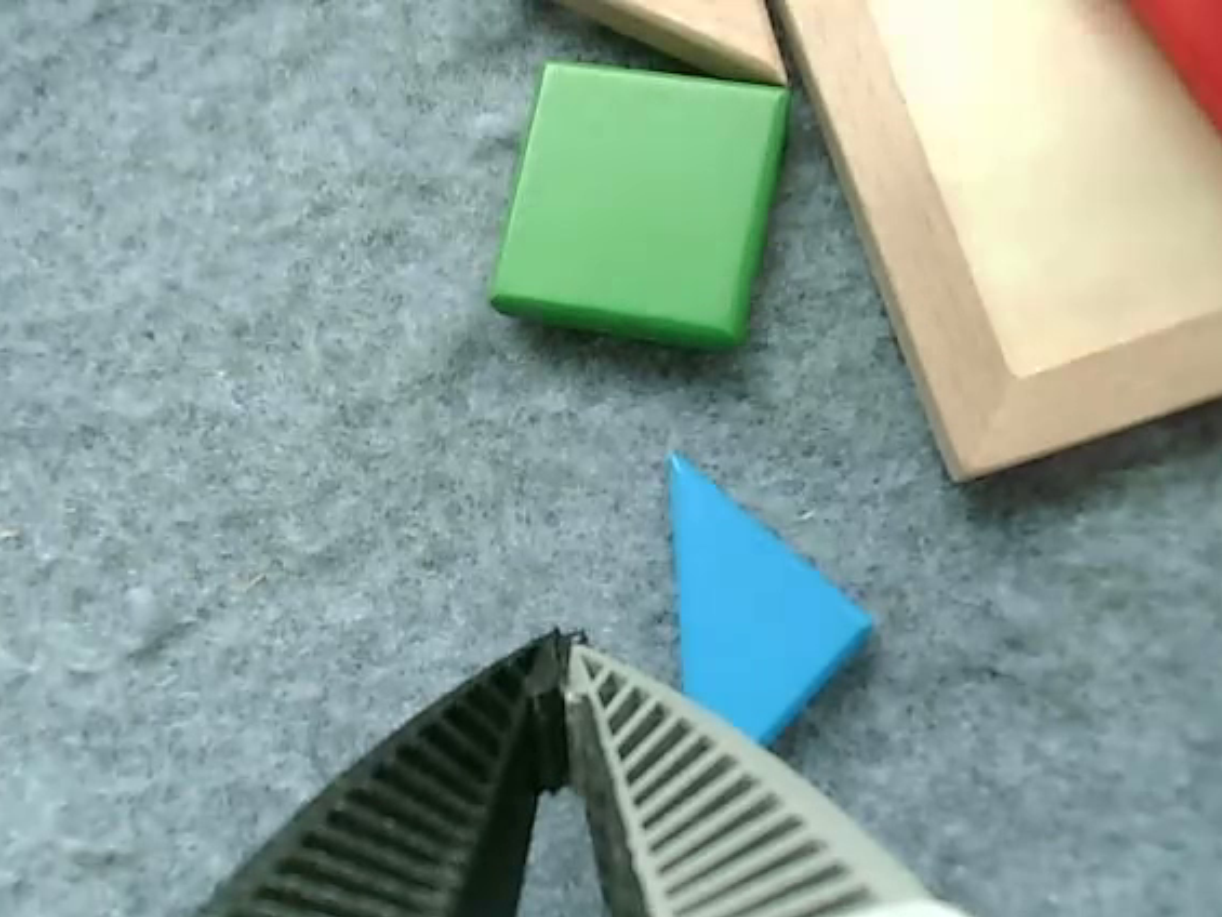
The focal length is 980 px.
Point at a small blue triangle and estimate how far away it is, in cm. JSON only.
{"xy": [753, 608], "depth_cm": 12.6}
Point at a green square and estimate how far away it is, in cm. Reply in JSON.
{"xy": [645, 200], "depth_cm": 13.2}
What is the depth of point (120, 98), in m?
0.16
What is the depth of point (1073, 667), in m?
0.13
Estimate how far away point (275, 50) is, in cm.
15.4
